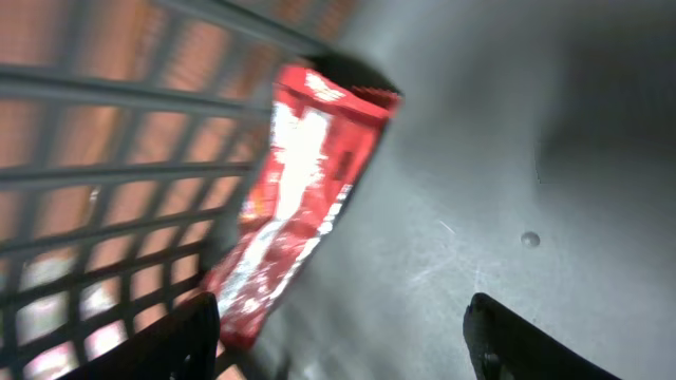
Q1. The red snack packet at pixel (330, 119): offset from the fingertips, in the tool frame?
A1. left by 4 mm / up by 34 mm / forward by 76 mm

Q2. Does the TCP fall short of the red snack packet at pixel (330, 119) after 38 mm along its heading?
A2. yes

